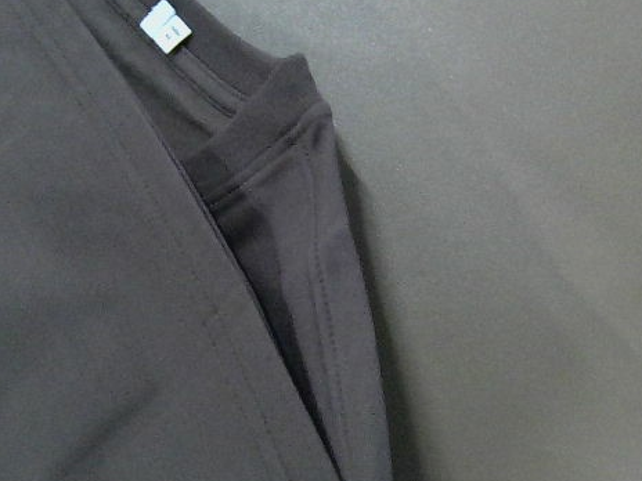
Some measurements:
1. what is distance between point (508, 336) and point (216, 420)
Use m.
Straight line: 0.100 m.
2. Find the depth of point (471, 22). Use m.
0.216 m.
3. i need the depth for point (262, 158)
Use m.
Point (262, 158) sits about 0.222 m away.
